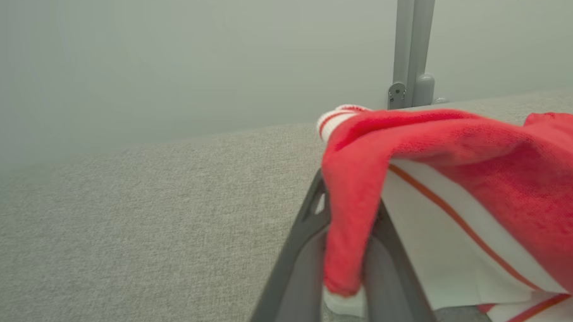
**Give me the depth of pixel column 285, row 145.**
Approximately 24.8 centimeters

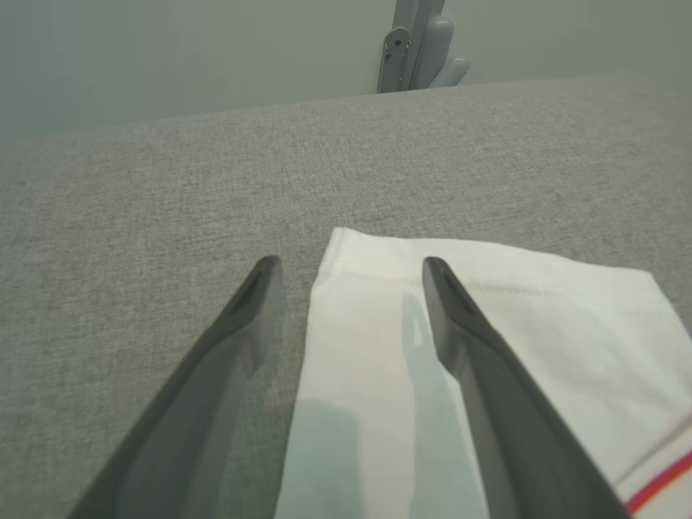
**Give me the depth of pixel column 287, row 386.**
Approximately 10.3 centimeters

